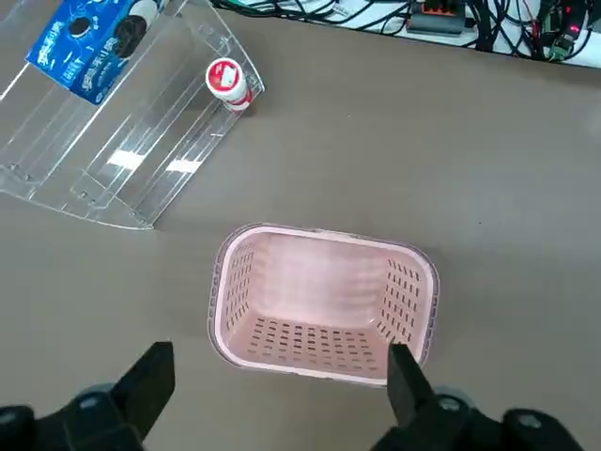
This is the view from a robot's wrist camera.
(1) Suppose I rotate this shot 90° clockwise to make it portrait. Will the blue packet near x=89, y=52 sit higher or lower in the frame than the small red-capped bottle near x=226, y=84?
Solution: higher
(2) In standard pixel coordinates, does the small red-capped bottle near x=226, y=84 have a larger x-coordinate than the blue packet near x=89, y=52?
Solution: yes
